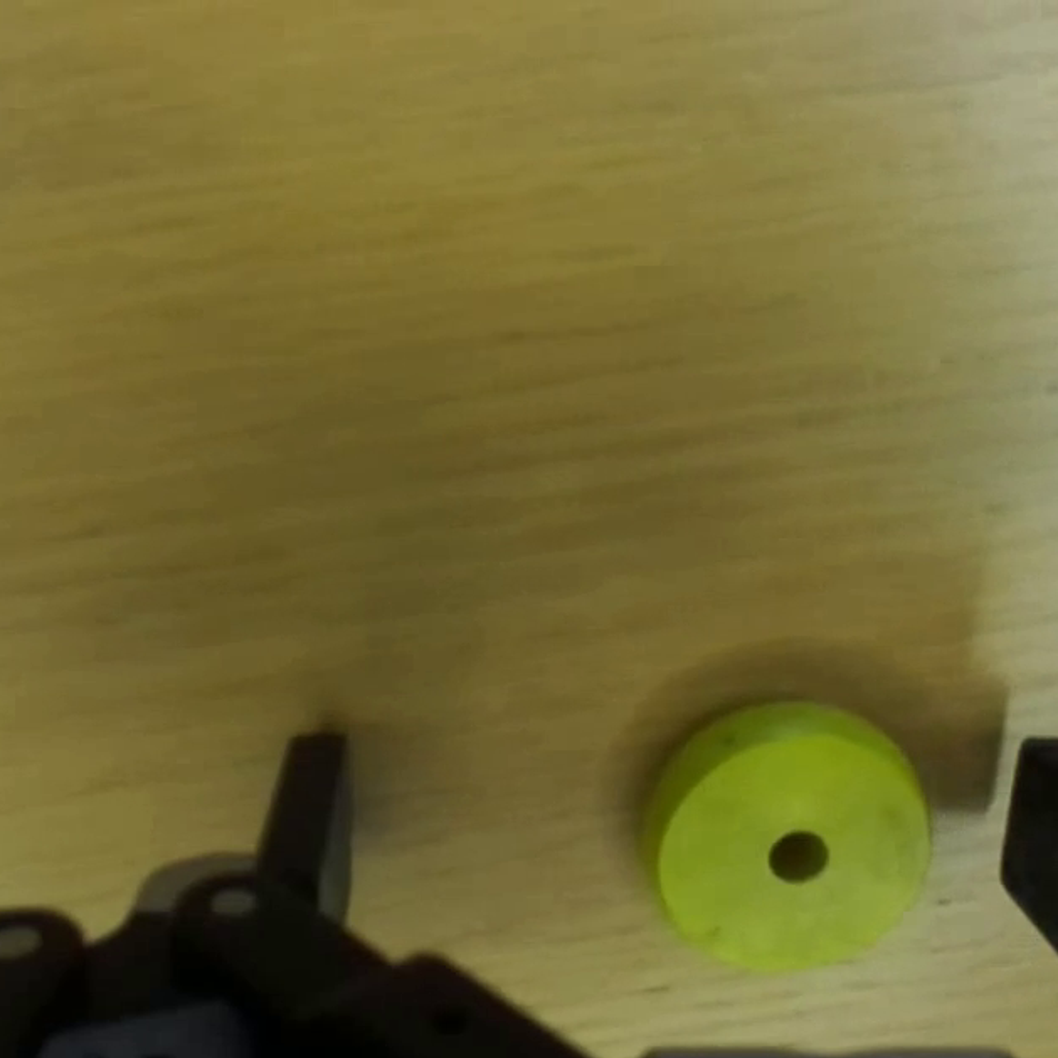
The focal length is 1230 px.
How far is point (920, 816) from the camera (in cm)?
15.9
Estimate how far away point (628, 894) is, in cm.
17.2
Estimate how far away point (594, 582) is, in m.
0.156
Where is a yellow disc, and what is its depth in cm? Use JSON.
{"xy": [786, 840], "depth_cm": 16.5}
